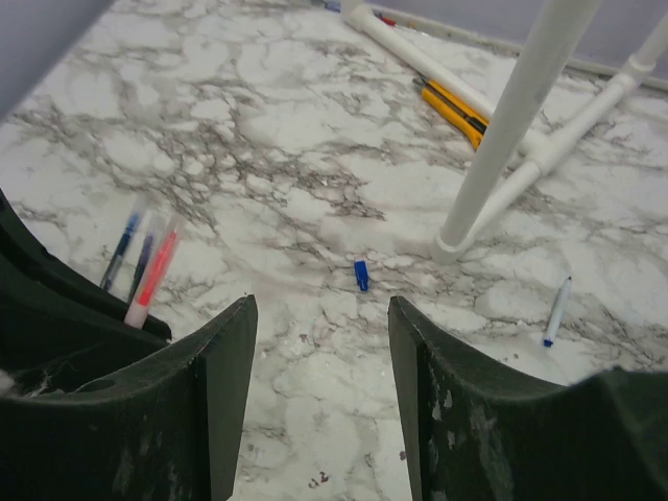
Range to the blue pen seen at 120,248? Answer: 19.0 inches
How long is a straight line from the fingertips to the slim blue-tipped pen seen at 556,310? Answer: 15.1 inches
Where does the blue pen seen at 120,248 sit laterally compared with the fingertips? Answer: 9.8 inches left
